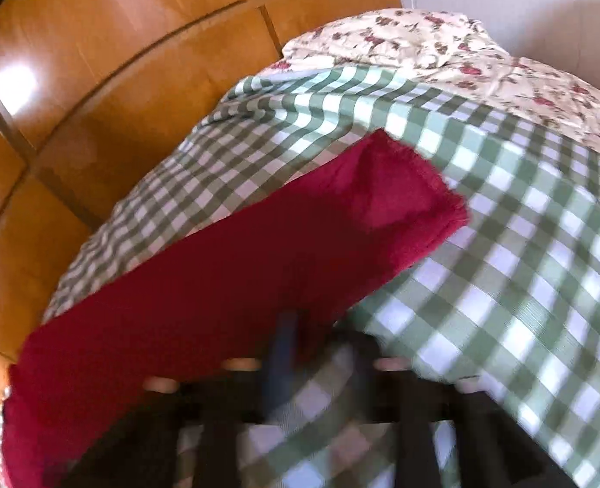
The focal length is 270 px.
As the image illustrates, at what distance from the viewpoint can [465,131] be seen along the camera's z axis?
0.142m

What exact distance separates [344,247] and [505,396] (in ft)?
0.373

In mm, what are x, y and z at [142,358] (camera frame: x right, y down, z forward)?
(-106, 75, 146)

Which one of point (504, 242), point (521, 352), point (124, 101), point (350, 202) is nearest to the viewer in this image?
point (521, 352)

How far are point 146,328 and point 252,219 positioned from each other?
10.7 cm

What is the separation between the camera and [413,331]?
0.109 m

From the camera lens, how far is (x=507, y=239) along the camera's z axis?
0.362ft

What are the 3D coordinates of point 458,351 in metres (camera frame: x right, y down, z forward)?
(0.069, 0.047, 0.097)

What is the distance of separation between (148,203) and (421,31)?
0.395 m

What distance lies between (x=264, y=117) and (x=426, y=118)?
163mm

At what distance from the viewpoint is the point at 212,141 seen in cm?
27.0

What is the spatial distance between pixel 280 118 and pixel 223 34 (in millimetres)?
266

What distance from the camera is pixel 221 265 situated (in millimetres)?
167

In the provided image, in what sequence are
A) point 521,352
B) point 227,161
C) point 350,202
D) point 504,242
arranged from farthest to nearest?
point 227,161 > point 350,202 > point 504,242 > point 521,352

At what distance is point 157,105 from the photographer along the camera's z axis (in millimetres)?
346

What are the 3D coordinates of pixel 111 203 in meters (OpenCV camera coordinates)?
(-0.321, -0.070, 0.371)

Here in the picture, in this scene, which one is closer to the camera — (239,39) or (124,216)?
(124,216)

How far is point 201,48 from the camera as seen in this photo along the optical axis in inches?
13.02

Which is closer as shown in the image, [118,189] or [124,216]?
[124,216]

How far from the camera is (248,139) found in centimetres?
24.3

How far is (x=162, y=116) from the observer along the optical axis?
36.2 centimetres

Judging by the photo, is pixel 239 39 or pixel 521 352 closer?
pixel 521 352

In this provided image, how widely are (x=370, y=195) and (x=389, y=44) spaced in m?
0.249
